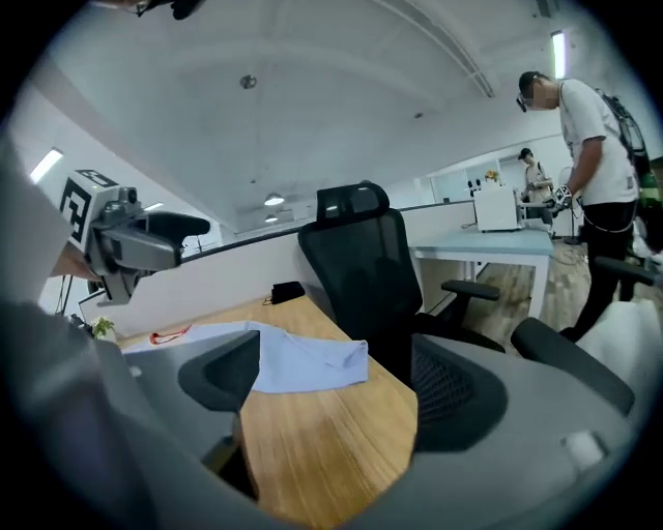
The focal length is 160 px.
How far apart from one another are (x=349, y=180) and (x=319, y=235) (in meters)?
5.820

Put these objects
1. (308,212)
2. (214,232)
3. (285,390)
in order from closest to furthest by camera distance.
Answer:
(285,390) < (214,232) < (308,212)

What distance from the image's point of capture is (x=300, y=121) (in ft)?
8.696

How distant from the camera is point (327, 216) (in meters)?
0.638

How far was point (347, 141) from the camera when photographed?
366.6cm

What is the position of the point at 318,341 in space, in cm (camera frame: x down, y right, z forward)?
(15.2, -2.4, 26.9)

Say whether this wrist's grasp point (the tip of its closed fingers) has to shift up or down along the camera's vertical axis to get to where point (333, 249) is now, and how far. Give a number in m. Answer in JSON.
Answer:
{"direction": "up", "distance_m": 0.090}

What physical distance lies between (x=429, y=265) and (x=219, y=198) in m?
4.967

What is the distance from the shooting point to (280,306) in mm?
496

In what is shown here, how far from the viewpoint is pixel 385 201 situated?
0.683 metres

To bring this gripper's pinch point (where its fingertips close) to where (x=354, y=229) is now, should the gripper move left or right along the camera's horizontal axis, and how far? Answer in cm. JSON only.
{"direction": "right", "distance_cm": 10.8}

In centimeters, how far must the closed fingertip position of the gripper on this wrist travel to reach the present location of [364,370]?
13.6

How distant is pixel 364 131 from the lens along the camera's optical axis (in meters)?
3.375

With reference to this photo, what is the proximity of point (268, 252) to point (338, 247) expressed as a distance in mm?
300

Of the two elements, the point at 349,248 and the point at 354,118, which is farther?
the point at 354,118

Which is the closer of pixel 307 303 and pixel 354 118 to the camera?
pixel 307 303

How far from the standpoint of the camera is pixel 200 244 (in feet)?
12.855

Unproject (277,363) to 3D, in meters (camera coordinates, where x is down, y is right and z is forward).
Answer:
(0.179, -0.093, 0.229)

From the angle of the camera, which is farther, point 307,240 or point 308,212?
point 308,212

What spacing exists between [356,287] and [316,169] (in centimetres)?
519.8

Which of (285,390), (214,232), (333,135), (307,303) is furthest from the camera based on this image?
(214,232)

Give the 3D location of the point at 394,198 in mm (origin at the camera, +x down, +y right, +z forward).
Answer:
(-2274, 2332, 5428)

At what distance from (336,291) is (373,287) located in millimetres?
164

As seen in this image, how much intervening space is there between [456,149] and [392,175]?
228.2 cm

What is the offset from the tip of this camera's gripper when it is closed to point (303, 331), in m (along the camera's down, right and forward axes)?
(0.108, -0.057, 0.219)

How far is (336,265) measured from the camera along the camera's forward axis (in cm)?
63.6

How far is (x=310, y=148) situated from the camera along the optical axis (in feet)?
12.013
